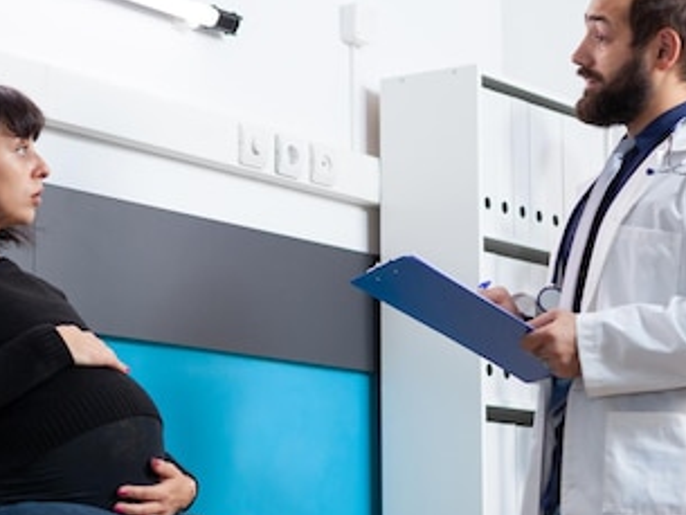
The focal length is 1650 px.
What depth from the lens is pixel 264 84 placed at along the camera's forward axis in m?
3.20

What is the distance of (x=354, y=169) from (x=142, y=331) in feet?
2.31

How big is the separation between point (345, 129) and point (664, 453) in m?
1.30

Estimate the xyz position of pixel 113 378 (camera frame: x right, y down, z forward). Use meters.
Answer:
(-0.32, 0.17, 2.32)

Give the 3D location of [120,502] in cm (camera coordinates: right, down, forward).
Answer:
(-31, 34, 226)

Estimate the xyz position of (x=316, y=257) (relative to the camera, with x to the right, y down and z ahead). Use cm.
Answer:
(-5, 0, 320)

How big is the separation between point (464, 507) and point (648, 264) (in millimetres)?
928

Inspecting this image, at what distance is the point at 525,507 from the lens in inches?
96.6

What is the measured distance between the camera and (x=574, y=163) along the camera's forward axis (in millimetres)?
3540

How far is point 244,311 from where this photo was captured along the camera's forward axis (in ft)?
9.87

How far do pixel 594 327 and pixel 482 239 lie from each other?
3.03ft

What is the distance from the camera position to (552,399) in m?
2.48

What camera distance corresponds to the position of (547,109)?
3.49 metres

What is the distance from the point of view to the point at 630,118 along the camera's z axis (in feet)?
8.45

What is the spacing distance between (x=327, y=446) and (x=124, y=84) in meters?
0.82

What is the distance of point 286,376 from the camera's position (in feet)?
10.2

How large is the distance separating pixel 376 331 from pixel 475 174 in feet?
1.26

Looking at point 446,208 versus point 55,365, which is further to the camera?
point 446,208

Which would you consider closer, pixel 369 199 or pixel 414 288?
pixel 414 288

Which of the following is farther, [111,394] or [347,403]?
[347,403]

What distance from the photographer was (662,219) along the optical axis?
2392 millimetres
